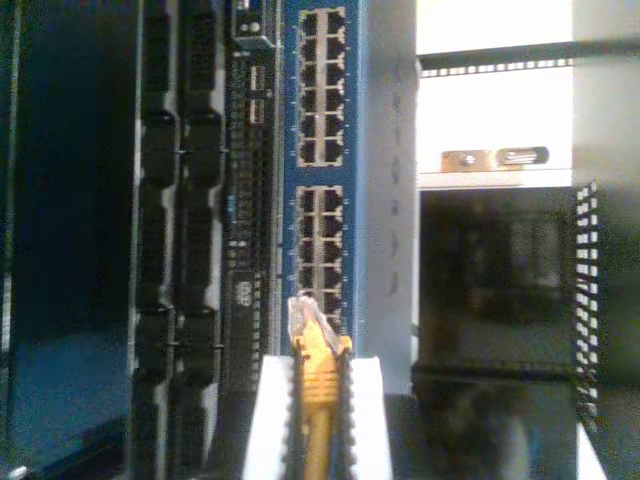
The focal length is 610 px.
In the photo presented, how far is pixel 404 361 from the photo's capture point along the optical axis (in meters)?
0.506

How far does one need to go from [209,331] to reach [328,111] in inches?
5.56

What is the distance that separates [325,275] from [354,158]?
0.068 m

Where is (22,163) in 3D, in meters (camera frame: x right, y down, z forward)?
(-0.202, -0.049, 0.406)

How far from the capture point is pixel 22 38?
0.402 meters

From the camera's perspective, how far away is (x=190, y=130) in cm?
35.0

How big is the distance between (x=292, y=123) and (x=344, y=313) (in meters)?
0.112

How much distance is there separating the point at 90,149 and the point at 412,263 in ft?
0.923

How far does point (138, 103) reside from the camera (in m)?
0.354

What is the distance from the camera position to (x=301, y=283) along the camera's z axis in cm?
34.7

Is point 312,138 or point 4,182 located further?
point 4,182

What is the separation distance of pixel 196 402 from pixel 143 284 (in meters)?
0.074

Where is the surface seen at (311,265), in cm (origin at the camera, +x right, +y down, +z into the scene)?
(-0.9, 1.6, 34.5)

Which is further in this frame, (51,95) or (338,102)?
(51,95)

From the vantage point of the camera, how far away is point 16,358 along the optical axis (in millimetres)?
408

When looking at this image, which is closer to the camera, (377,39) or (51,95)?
(377,39)

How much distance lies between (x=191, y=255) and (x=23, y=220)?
0.142 meters

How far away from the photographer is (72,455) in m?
0.471

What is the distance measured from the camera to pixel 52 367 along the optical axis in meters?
0.445

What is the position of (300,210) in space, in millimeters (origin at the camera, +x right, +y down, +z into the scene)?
(-15, -16, 347)

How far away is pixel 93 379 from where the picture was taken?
49.3cm
